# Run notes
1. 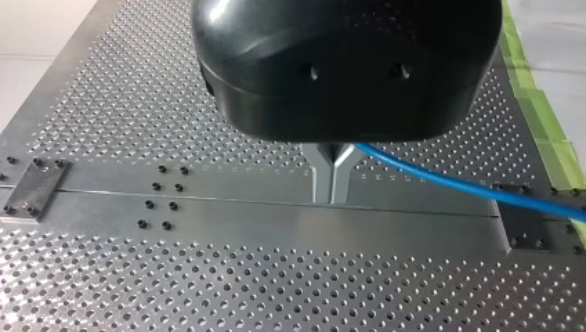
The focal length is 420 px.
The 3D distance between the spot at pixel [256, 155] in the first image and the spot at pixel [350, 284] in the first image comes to 22.9 centimeters.
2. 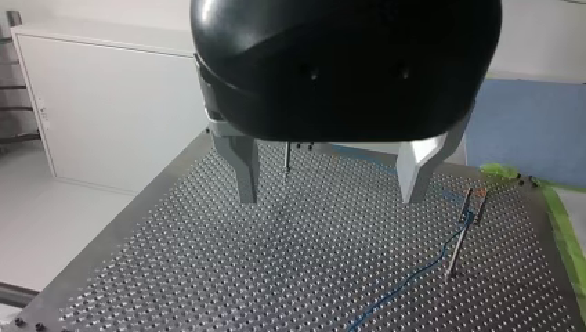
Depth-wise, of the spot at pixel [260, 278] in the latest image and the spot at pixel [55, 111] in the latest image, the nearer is the spot at pixel [260, 278] in the latest image.
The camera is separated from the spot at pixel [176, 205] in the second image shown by 80.4 centimeters.
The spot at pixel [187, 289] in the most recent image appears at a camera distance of 62.8 centimeters.
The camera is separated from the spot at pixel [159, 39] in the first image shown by 77.9 centimeters.
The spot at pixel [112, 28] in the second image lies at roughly 171.6 centimeters from the camera.
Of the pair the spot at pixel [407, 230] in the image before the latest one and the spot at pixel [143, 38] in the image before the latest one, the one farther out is the spot at pixel [143, 38] in the image before the latest one.
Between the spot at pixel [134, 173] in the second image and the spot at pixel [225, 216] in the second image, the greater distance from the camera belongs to the spot at pixel [134, 173] in the second image.
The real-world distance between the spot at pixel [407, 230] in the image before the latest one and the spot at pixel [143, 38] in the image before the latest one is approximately 59.2 centimeters.
